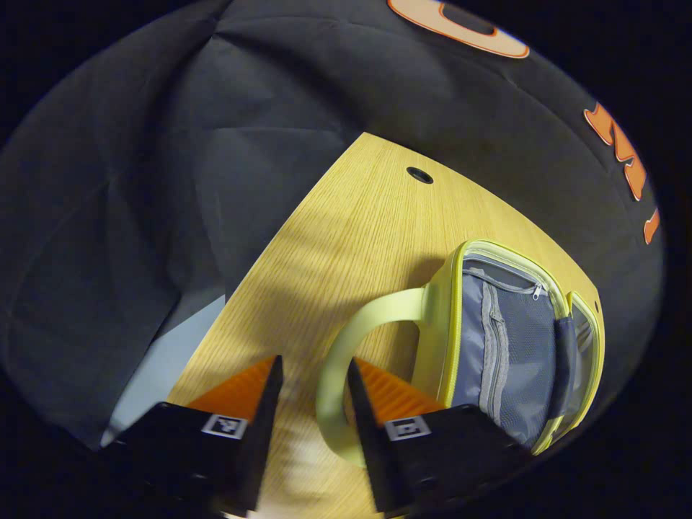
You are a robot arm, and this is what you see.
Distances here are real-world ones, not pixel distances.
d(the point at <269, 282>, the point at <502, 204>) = 509 millimetres
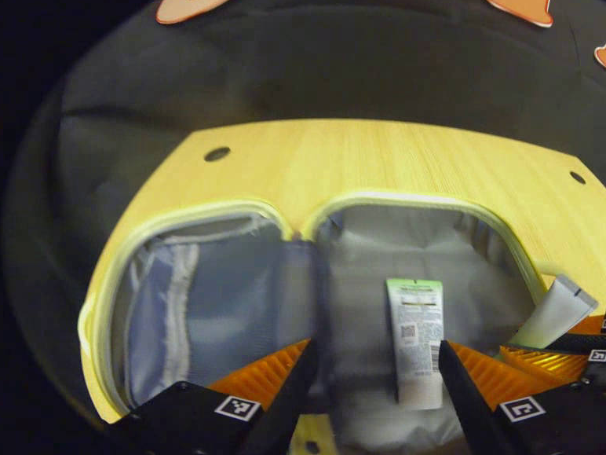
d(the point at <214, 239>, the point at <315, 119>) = 359 millimetres
